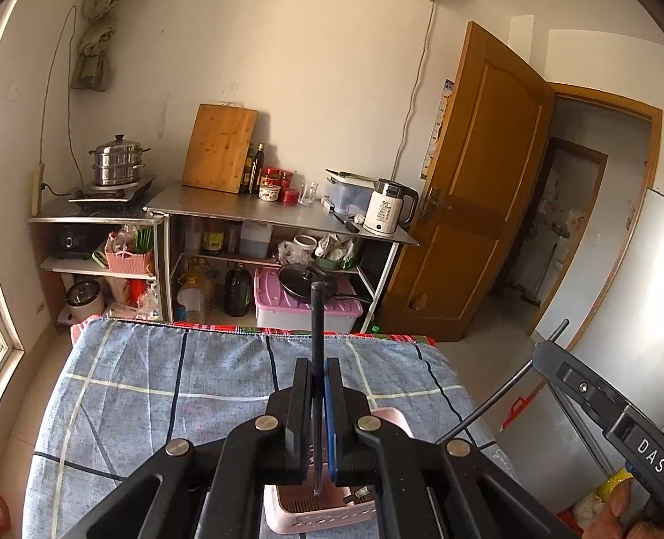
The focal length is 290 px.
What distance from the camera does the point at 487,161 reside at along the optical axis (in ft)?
4.264

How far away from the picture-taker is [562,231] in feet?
9.548

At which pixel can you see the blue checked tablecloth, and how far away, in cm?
(144, 385), 35.6 cm

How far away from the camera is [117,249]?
97.4 centimetres

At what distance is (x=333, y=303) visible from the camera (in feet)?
4.626

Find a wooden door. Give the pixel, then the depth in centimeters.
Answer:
(482,189), 137.8 centimeters

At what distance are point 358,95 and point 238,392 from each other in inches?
59.20

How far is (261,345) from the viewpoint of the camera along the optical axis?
1.690 feet

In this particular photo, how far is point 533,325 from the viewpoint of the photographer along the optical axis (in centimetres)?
238.2

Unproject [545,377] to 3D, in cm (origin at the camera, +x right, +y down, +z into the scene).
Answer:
(12.2, 5.7, 12.0)

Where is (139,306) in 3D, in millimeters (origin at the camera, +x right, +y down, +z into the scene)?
(-1001, 174, 1249)

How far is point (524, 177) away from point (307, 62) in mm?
1388

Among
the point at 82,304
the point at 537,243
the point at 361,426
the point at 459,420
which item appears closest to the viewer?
the point at 361,426

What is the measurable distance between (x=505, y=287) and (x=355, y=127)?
272.7 cm

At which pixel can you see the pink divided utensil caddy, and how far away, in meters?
(322, 516), 0.211 meters

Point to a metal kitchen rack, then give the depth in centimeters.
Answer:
(275, 212), 123.3 centimeters

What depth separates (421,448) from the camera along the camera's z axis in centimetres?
6.8

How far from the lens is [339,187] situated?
137.0 cm

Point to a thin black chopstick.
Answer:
(316, 319)

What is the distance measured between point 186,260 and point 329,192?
84.8 centimetres

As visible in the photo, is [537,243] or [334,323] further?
[537,243]

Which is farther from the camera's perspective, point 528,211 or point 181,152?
point 528,211
